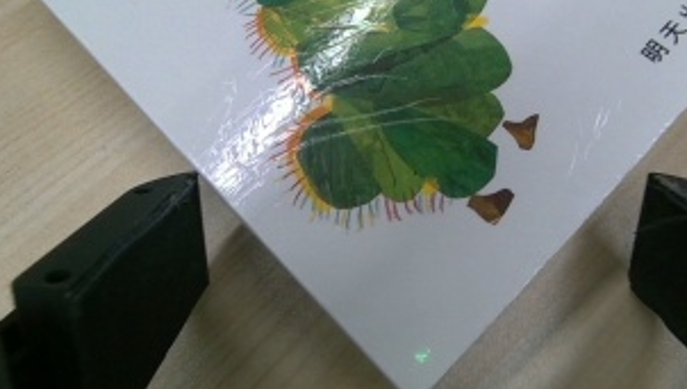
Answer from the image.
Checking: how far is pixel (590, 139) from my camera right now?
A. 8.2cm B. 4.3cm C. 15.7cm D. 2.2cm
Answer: A.
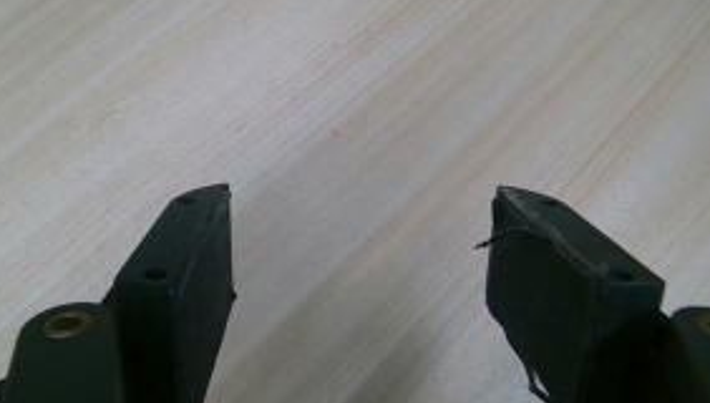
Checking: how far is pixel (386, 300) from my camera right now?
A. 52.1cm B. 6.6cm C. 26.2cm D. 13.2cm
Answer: D.
